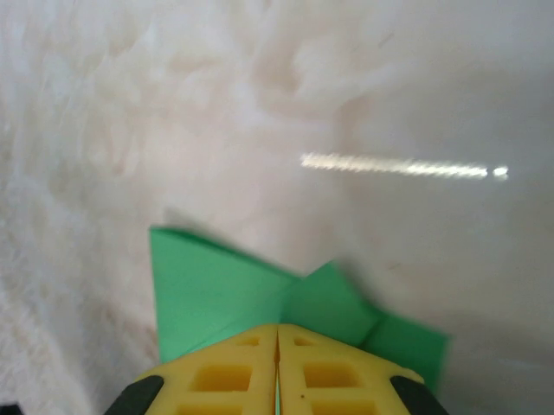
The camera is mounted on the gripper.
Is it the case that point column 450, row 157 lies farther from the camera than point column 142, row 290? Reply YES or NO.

NO

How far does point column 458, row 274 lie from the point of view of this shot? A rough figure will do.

7 cm.

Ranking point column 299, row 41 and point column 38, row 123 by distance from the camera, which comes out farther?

Point column 38, row 123 is further.

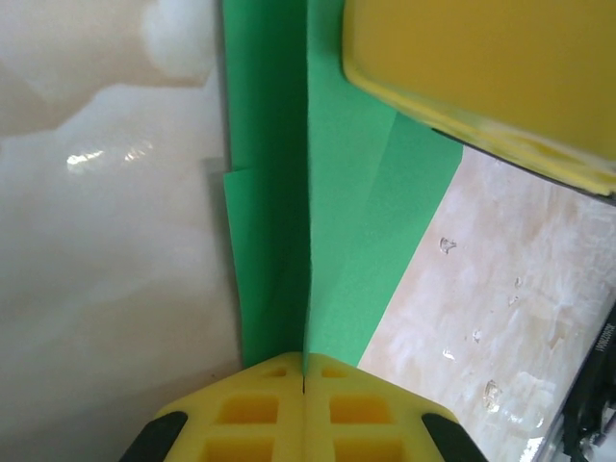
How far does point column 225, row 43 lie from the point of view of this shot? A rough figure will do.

7 cm.

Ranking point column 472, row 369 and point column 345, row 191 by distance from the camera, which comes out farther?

Point column 472, row 369 is further.

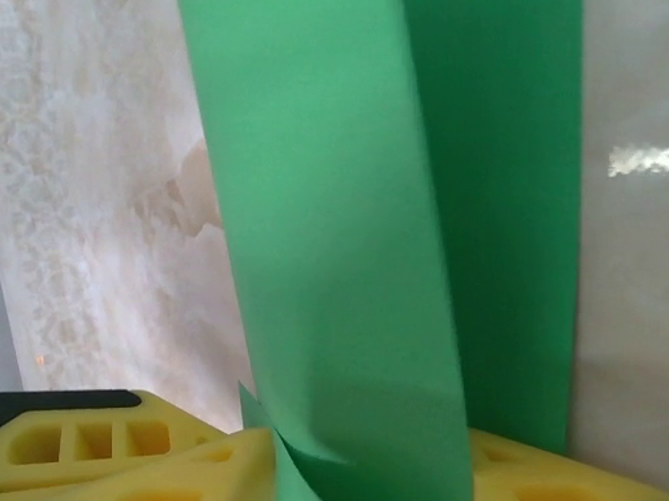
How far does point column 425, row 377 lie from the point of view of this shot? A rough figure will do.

8 cm.

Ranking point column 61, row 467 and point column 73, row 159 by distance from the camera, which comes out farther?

Point column 73, row 159 is further.

